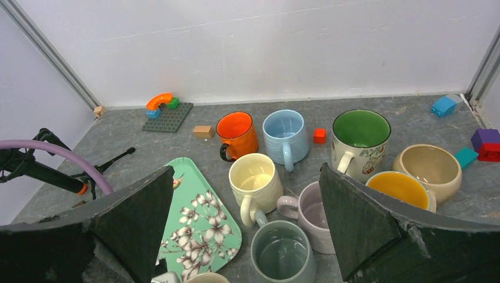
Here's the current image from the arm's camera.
| the grey mug at pixel (283, 262) from gripper fingertips | 356 millimeters. |
| the cream mug at pixel (254, 178) left-right offset from the gripper axis | Right 14 millimeters. |
| the green tray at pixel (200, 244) sideways correction | Left 92 millimeters. |
